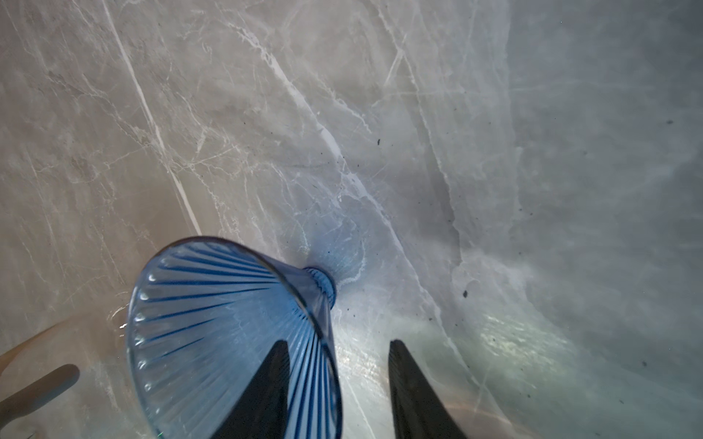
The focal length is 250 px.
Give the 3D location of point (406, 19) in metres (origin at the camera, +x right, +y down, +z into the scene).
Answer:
(0.033, -0.094, 0.129)

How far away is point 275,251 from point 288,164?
5.7cm

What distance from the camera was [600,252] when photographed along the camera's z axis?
108mm

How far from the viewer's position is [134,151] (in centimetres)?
21.5

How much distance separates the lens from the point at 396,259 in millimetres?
141

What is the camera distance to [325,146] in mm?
150

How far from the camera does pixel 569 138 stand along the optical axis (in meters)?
0.109

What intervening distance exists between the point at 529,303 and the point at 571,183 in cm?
5.5

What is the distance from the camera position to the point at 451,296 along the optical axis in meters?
0.132

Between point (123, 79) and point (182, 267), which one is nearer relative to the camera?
point (182, 267)

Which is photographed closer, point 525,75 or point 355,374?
point 525,75

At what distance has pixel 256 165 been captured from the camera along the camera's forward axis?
0.558 ft

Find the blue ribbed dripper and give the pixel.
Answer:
(228, 323)

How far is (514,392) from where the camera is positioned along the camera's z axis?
125mm

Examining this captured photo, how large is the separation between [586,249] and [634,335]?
0.039 metres

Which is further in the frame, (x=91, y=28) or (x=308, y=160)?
(x=91, y=28)

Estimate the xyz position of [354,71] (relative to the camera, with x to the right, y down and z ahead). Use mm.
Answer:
(7, -75, 140)

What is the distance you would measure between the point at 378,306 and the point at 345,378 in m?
0.053
